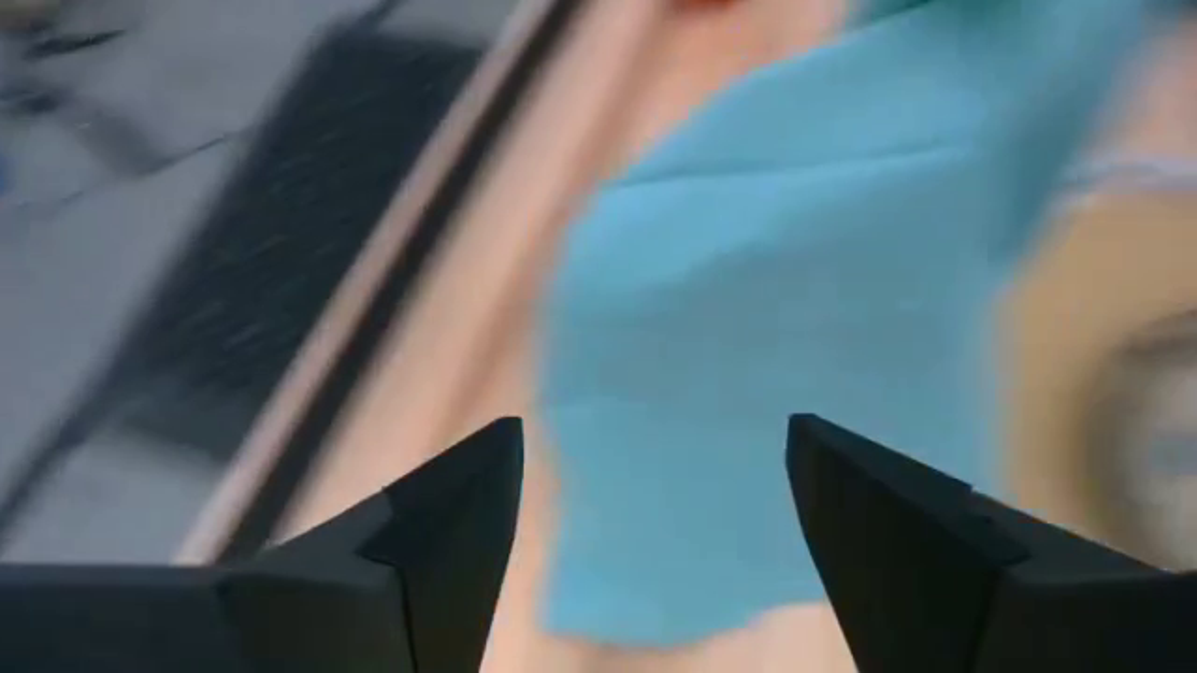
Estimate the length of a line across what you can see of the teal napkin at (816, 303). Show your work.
Actual size ≈ 26.5 cm
Edges: (576, 221), (994, 364)
Size in pixels = √((994 − 576)² + (364 − 221)²) = 442 px
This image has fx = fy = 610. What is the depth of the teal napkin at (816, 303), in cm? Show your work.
Distance from the camera = focal length × actual size / size in pixels = 610 × 26.5 / 442 = 36.6 cm
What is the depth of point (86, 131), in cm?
153.1
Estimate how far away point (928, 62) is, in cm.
43.6
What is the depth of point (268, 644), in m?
0.04
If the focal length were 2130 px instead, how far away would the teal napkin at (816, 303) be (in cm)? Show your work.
Distance from the camera = focal length × actual size / size in pixels = 2130 × 26.5 / 442 = 127.7 cm
